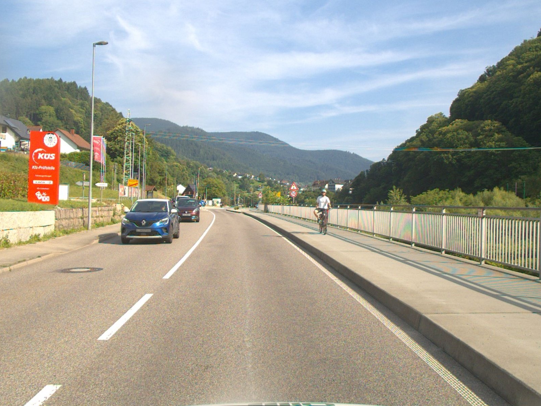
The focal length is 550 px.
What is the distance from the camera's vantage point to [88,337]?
609 cm

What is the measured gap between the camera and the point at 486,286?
28.6 ft

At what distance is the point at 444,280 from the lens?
9292mm

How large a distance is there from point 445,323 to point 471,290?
259 cm

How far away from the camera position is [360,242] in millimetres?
17996

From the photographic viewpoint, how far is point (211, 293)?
9017 millimetres

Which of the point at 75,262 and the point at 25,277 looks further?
the point at 75,262

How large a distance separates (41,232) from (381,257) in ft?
40.6

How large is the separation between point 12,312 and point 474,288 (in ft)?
22.5

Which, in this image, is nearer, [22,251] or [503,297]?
[503,297]

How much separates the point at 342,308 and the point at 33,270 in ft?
24.3

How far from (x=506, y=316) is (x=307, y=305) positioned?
276cm

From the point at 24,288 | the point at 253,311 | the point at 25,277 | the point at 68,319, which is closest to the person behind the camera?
the point at 68,319

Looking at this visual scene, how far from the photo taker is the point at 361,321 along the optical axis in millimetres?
7026

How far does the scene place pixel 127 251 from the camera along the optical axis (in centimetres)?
1673

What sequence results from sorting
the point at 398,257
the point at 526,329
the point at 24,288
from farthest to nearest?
the point at 398,257 > the point at 24,288 > the point at 526,329

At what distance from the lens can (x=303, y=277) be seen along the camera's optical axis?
11.2 m

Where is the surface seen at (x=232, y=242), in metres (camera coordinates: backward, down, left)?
(-20.16, 1.39, 1.42)

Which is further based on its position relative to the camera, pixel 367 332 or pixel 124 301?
pixel 124 301

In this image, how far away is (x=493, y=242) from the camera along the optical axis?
11.5 meters

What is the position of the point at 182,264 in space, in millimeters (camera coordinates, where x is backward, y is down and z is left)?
(-13063, 1412, 2109)

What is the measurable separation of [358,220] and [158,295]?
54.2 feet

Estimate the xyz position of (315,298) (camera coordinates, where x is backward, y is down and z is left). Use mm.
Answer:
(-8610, 1438, -716)
